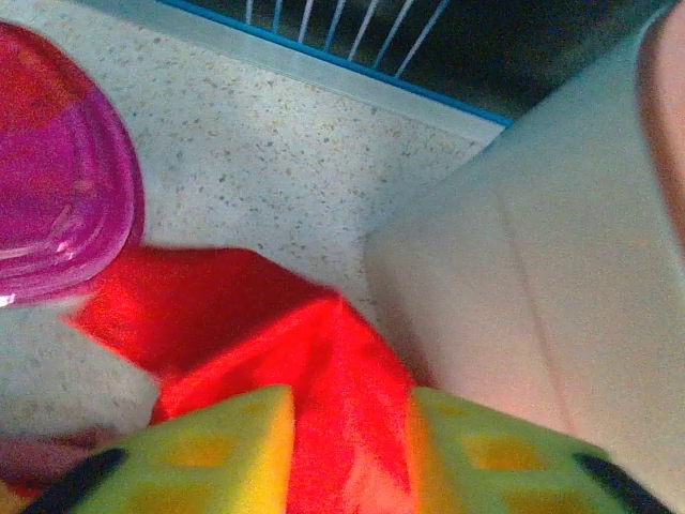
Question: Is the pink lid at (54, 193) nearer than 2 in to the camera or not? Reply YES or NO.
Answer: NO

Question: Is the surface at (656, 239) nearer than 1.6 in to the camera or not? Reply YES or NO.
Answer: NO

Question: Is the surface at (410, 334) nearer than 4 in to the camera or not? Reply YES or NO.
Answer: NO

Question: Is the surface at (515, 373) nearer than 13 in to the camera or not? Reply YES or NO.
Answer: YES

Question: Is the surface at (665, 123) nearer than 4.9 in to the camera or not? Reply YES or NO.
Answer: YES

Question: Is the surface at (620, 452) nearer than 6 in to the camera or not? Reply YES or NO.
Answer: YES

